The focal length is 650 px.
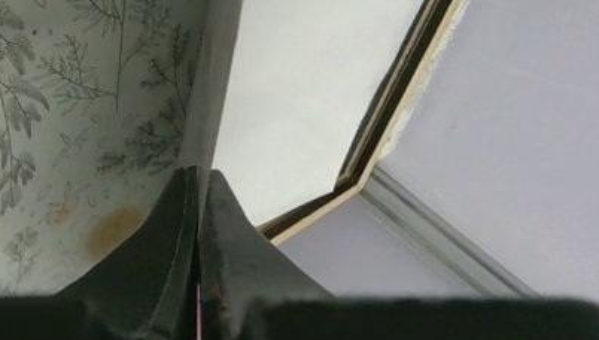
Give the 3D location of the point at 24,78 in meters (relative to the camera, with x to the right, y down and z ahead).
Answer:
(-0.101, -0.033, 0.223)

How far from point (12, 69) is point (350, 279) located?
44.8 centimetres

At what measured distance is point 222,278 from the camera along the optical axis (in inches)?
3.29

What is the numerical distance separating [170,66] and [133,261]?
21.0 centimetres

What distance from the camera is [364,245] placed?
646 millimetres

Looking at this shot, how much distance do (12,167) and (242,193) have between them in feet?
0.620

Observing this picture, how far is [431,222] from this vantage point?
0.673 metres

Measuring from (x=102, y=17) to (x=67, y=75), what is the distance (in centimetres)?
2.7

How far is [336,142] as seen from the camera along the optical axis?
18.90 inches

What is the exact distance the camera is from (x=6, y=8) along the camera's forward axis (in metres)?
0.196

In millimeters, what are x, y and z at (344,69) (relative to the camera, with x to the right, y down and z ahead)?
(27, -64, 412)

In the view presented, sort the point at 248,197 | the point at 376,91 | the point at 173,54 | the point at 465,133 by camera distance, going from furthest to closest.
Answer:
the point at 465,133, the point at 376,91, the point at 248,197, the point at 173,54

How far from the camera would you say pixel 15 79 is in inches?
8.66

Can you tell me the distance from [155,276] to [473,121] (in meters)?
0.555

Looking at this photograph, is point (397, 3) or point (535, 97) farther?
point (535, 97)

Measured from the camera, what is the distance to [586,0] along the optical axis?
0.507 meters

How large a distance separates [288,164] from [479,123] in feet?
0.771

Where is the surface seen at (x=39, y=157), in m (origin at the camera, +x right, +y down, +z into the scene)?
(-0.108, -0.005, 0.257)

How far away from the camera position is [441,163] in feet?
2.127

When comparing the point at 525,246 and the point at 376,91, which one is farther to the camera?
the point at 525,246

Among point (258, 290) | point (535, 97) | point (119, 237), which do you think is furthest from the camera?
point (535, 97)

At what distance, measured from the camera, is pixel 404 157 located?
67.3cm

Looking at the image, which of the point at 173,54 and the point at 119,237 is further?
the point at 119,237
